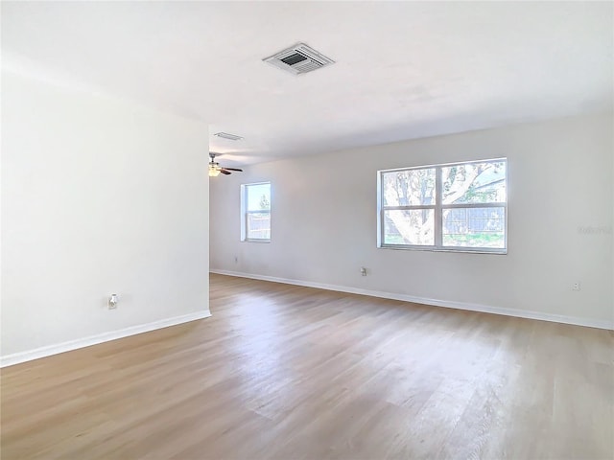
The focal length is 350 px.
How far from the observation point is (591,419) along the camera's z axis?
212cm

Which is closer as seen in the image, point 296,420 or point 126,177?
point 296,420

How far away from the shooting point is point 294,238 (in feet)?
22.4

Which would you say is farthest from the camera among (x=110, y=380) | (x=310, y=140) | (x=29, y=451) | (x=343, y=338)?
(x=310, y=140)

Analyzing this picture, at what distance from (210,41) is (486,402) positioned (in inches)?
120

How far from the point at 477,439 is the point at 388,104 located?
3.07m

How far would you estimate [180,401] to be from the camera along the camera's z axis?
2309mm

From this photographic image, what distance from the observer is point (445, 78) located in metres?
3.03

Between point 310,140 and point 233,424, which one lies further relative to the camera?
point 310,140

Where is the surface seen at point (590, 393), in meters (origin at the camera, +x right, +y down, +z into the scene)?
(1.97, 1.14, 2.45)

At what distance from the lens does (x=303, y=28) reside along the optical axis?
7.36 feet

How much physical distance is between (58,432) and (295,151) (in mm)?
5119

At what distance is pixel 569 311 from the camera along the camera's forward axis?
421 cm

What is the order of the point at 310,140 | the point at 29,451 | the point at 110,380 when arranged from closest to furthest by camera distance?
the point at 29,451, the point at 110,380, the point at 310,140

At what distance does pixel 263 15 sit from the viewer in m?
2.11

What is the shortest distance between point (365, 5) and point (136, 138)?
2.80 meters

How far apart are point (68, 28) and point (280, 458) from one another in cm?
286

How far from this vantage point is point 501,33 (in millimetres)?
2309

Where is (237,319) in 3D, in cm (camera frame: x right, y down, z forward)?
(-86, 110, 432)

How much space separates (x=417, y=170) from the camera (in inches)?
213

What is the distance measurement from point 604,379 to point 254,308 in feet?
12.3

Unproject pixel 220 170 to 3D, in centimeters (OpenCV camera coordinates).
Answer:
(-147, -101, 594)

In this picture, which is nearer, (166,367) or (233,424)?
(233,424)
